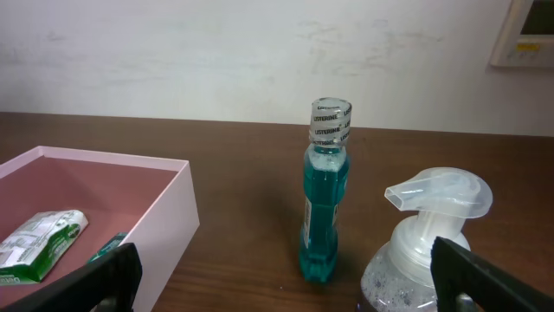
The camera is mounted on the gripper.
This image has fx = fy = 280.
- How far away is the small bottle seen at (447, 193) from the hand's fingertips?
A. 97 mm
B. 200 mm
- A
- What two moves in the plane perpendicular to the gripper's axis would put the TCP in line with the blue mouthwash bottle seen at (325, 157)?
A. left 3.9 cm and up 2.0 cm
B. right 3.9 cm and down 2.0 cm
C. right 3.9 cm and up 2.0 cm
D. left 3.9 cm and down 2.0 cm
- B
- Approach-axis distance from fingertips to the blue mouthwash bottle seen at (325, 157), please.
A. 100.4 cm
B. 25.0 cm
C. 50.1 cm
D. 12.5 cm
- D
